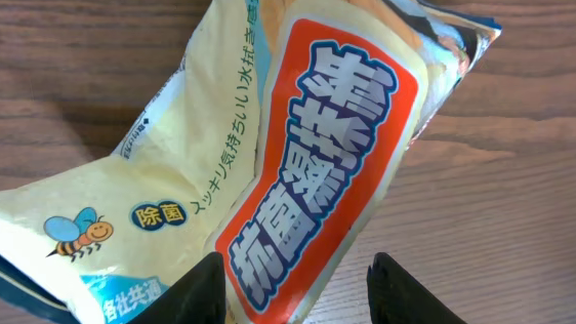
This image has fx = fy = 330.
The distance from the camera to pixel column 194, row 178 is 5.3 inches.
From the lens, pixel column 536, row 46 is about 7.4 inches away.
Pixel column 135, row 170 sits 5.3 inches from the camera.
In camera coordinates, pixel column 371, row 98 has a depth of 3.2 inches.
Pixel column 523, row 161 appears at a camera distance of 7.8 inches.
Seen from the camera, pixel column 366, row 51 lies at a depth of 3.2 inches.
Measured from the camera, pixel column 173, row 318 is 2.6 inches away.
